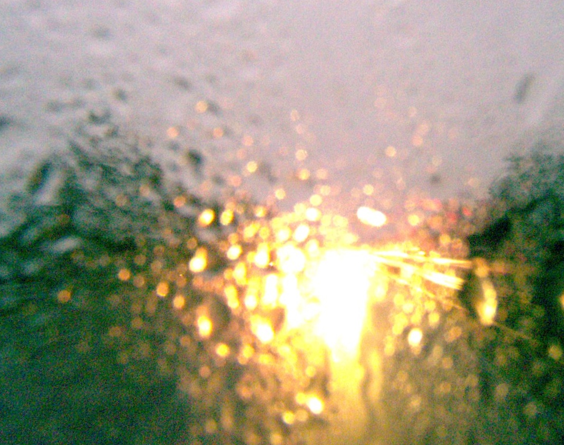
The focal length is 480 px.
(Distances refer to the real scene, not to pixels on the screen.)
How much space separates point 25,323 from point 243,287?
10483mm

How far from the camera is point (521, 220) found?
5137 centimetres

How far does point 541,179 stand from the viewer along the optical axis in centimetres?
4354

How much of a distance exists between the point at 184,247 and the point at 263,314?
1236 inches

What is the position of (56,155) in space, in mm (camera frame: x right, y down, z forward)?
(-14591, -4251, 33865)

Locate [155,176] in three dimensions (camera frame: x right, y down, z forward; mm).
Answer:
(-9107, -3290, 37142)

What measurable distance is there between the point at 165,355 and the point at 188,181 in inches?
1156

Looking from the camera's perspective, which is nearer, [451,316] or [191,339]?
[191,339]

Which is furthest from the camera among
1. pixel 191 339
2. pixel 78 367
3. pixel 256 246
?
pixel 256 246

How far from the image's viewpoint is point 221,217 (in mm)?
59177

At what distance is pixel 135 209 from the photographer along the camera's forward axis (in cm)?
3684

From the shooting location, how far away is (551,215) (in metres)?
48.8

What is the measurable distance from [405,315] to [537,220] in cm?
4140

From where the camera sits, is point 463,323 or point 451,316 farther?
point 451,316

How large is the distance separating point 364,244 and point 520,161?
23.4 metres

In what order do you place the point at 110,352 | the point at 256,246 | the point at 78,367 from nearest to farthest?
the point at 78,367, the point at 110,352, the point at 256,246

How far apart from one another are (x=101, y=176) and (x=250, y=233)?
3145 centimetres

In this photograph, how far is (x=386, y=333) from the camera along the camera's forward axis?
9.05 m

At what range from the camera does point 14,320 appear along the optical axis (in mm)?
13839

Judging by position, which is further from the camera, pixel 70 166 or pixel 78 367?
pixel 70 166

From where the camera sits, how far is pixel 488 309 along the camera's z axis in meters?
10.2

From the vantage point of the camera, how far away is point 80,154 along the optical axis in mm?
33978

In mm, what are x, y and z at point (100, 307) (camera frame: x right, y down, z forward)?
(-5823, 2841, 16349)
